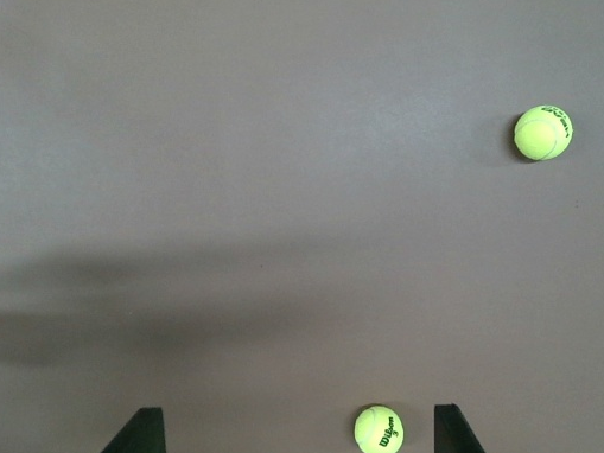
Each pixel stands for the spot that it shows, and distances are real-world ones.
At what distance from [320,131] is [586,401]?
0.541 m

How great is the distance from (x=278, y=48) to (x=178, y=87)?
0.140m

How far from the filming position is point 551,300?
0.613 metres

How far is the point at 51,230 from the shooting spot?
65.5 cm

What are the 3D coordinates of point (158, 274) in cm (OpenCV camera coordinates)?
(-20.0, 6.7, 65.1)

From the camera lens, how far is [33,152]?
64.4cm

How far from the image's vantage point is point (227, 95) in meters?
0.615

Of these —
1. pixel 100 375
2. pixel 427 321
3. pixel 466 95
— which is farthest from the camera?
pixel 100 375

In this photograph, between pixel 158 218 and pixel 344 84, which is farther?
pixel 158 218

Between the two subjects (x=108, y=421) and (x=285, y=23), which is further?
(x=108, y=421)

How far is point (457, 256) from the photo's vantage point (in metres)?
0.617

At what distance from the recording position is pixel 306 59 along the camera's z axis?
1.975ft

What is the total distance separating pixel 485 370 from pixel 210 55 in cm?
57.3

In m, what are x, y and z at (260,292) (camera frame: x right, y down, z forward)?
(-0.057, 0.092, 0.643)

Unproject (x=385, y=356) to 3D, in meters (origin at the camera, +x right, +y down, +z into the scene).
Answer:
(0.118, 0.185, 0.641)

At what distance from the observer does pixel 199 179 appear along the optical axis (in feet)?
2.070

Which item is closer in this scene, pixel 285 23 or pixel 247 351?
pixel 285 23

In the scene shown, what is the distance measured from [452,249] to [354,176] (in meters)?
0.168

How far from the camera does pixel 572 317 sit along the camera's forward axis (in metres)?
0.614

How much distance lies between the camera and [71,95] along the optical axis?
0.631 m

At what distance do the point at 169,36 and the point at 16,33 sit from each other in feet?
0.658

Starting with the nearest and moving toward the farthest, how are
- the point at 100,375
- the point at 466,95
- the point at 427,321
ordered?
1. the point at 466,95
2. the point at 427,321
3. the point at 100,375

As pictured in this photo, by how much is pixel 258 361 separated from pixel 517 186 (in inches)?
17.06
